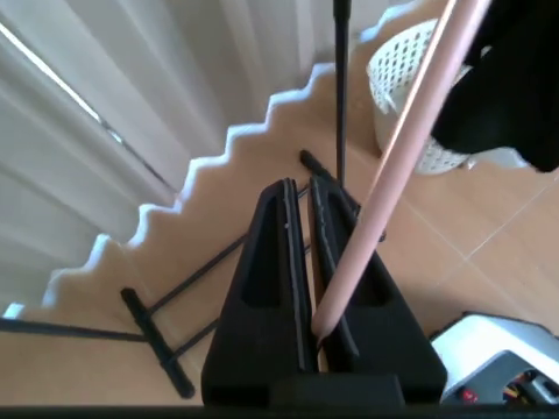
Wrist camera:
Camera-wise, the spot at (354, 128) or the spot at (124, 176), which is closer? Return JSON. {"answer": "spot at (124, 176)"}
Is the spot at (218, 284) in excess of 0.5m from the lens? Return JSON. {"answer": true}
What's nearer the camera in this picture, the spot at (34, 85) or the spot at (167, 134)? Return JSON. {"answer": "spot at (34, 85)"}
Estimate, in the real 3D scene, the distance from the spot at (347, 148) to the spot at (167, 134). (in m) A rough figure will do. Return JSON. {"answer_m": 0.6}
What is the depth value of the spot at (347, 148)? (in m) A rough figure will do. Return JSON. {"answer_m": 1.4}
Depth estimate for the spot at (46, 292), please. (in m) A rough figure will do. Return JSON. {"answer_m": 1.3}
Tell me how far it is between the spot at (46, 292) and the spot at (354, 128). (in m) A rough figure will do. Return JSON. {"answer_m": 1.2}
